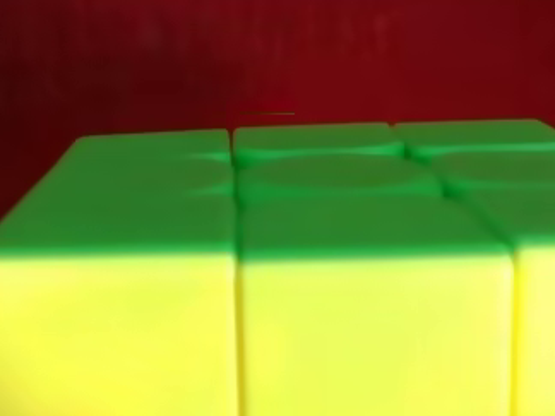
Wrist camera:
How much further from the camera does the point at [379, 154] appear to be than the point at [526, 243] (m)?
Approximately 0.034 meters

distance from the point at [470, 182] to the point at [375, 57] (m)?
Approximately 0.090 meters

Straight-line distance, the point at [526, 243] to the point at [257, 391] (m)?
Approximately 0.021 meters

